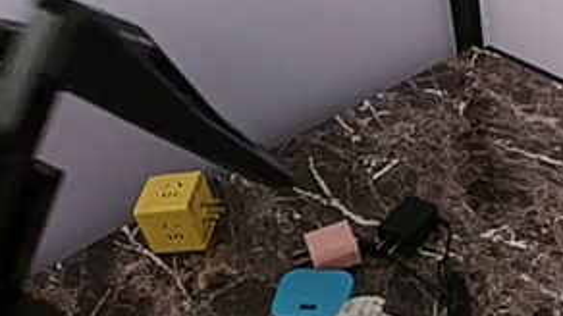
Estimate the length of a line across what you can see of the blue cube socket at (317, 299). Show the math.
Actual span ≈ 6.3 cm
Opposite edges: (274, 299), (348, 299)
Span in the image = 348 - 274 = 74 px
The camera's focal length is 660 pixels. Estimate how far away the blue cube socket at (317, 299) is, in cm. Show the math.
Depth = focal length · actual span / span in the image = 660 · 6.3 / 74 = 56.2 cm
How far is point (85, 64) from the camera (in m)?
0.159
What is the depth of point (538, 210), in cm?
58.9
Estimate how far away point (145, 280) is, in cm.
63.8
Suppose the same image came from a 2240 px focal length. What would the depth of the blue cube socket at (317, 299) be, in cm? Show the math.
Depth = focal length · actual span / span in the image = 2240 · 6.3 / 74 = 190.7 cm
